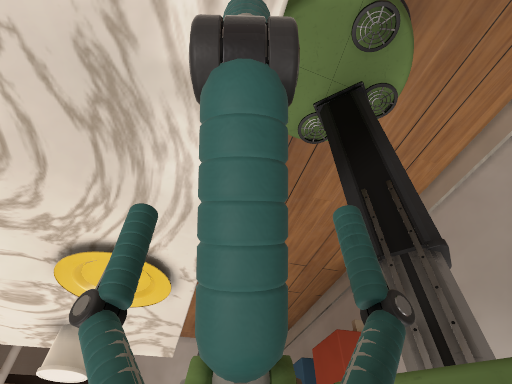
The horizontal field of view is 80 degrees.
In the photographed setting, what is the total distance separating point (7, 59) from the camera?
285 mm

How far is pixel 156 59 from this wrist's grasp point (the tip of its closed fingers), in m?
0.211

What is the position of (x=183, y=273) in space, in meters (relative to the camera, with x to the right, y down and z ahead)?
(-0.134, 0.150, 0.562)

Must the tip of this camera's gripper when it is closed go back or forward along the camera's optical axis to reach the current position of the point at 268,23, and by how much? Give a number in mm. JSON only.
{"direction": "back", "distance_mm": 86}

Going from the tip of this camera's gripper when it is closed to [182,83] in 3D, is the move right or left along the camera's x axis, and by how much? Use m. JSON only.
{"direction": "left", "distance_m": 0.069}

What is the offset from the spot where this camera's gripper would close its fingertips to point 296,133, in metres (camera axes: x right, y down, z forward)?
(0.157, -0.209, 1.017)

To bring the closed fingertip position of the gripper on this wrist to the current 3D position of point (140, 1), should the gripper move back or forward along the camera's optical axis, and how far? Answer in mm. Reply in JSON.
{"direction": "forward", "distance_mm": 121}

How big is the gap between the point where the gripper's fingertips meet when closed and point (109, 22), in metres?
0.225

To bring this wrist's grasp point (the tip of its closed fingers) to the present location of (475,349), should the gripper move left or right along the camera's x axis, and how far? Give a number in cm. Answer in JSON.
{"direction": "right", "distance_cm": 33.1}

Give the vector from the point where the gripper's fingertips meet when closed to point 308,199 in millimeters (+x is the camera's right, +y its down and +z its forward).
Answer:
(306, 54, 1620)

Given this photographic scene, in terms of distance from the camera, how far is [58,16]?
10.24 inches

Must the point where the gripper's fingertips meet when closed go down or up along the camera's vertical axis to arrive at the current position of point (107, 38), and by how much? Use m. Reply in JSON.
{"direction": "up", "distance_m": 0.126}

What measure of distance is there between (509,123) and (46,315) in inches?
69.72

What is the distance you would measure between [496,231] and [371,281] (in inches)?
60.16

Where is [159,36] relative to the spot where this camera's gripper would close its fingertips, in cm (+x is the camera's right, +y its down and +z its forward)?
(-8.2, -12.8, 14.0)

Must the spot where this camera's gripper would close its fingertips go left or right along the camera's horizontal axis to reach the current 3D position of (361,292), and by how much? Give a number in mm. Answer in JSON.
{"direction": "right", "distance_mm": 45}

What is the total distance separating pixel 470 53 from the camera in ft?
3.868

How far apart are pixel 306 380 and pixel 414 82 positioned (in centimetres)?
187.5

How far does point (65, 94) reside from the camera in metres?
0.310

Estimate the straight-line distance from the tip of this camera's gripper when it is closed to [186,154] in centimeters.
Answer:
25.0
